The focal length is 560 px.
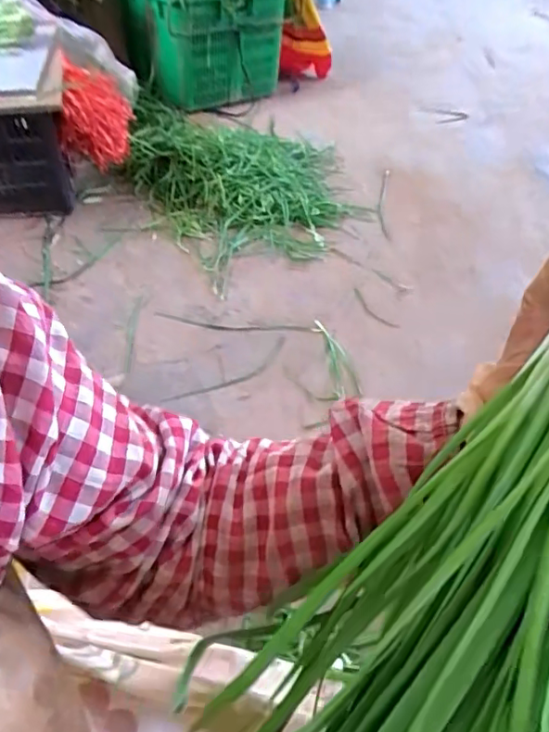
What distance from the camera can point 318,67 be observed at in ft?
6.600

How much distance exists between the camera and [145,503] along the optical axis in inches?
10.45

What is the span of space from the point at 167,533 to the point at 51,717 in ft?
0.294

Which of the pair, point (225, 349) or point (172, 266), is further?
point (172, 266)

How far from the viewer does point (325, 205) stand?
4.734 feet

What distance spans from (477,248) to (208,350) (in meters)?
0.711

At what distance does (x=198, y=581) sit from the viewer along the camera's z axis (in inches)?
11.69

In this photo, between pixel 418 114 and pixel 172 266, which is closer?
pixel 172 266

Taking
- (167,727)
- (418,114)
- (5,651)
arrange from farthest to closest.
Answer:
(418,114), (167,727), (5,651)

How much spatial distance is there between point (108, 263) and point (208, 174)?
0.389 metres

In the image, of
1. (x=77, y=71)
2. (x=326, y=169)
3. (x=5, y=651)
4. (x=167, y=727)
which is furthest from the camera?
(x=326, y=169)

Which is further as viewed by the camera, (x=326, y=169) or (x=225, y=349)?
(x=326, y=169)

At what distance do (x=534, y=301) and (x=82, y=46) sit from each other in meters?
1.660

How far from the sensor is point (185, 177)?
1.444 metres

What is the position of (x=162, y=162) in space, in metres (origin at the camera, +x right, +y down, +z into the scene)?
(-0.296, -0.540, 1.476)

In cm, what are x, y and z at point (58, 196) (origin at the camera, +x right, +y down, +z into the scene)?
(-53.4, -41.9, 137.8)

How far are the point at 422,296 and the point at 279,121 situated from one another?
0.918 metres

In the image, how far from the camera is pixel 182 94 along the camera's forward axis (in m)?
1.838

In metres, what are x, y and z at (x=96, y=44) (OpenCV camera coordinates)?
(-0.494, -0.894, 1.547)

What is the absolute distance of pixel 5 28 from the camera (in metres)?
1.290

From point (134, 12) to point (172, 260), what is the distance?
1025mm

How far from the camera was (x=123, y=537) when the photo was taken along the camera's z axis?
26.9 cm

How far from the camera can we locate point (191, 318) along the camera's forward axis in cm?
116.6
